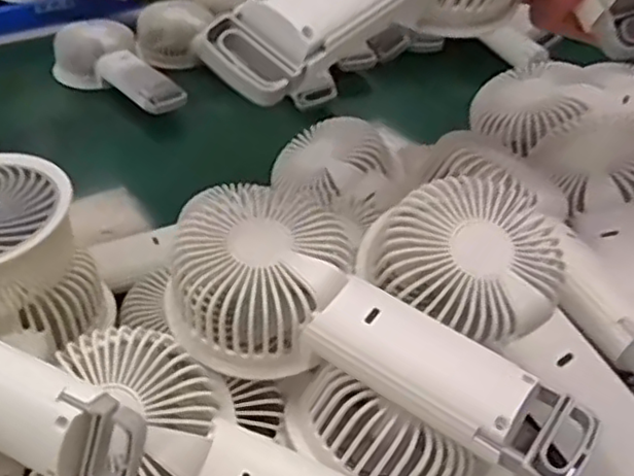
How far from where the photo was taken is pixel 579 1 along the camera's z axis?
340 mm

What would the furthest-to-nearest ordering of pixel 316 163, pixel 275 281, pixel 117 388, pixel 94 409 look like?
pixel 316 163
pixel 275 281
pixel 117 388
pixel 94 409

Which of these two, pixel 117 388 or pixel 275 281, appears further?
pixel 275 281

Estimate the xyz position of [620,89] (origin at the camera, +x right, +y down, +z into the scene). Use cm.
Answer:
(19.1, -9.4, 47.6)

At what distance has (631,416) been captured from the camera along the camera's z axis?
296mm

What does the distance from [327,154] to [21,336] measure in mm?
238

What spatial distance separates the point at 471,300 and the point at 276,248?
87 mm

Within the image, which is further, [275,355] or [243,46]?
[275,355]

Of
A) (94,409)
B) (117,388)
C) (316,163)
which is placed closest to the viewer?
(94,409)

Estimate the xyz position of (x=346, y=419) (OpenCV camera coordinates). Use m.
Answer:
(0.011, 0.077, 0.279)

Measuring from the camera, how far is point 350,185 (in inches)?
17.40

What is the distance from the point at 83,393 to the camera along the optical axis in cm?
22.4

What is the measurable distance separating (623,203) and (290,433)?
234 mm

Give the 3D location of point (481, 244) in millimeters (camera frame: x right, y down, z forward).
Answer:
(69, 4, 305)

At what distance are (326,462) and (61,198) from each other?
0.17 metres

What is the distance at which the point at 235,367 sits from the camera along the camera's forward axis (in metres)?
0.29

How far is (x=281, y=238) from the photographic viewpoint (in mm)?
292

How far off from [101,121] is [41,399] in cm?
44.7

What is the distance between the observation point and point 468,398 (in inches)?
10.16

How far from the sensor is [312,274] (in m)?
0.28

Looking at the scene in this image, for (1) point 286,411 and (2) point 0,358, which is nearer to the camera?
(2) point 0,358

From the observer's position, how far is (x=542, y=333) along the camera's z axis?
11.76 inches

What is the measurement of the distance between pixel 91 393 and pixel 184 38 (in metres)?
0.53
